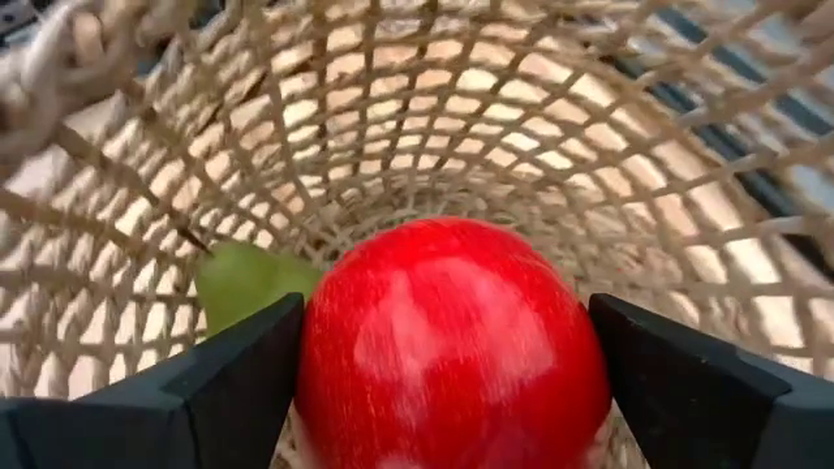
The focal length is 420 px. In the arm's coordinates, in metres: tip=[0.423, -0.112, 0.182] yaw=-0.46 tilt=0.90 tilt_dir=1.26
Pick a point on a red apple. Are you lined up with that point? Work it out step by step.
Red apple: pixel (448, 345)
Going straight down, the gripper lands at: (454, 310)
Error right in the image ≈ 0.000 m
Error up in the image ≈ -0.017 m
Image right, in the arm's axes = (cos(yaw), sin(yaw)) = (cos(-0.46), sin(-0.46)) = (0.896, -0.444)
Image up, in the arm's axes = (-sin(yaw), cos(yaw)) = (0.444, 0.896)
Move = error right × image right + error up × image up = 0.000 × (0.896, -0.444) + (-0.017) × (0.444, 0.896) = (-0.008, -0.015) m
New position = tip + move = (0.423, -0.112) + (-0.008, -0.015) = (0.415, -0.127) m
Distance to move = √((-0.008)² + (-0.015)²) = 0.017 m
Lined up (within 0.02 m)? 0.017 < 0.02, so yes
